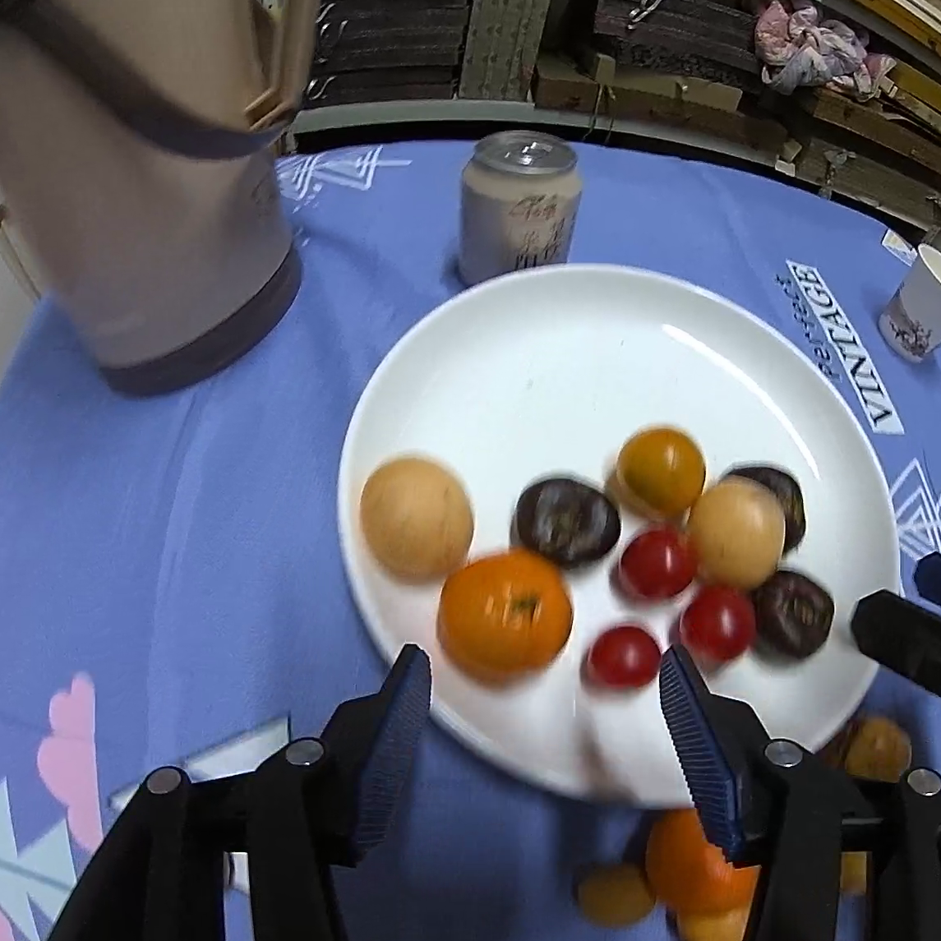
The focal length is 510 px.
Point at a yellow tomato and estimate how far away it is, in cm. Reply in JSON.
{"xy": [661, 469], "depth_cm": 19.9}
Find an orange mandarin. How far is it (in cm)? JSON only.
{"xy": [505, 613], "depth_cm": 16.0}
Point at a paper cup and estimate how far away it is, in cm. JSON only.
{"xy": [931, 305], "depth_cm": 27.7}
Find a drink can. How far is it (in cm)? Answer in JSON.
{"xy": [520, 206], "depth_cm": 21.5}
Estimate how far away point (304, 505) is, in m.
0.212
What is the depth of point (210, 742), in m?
0.165
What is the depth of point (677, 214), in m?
0.347
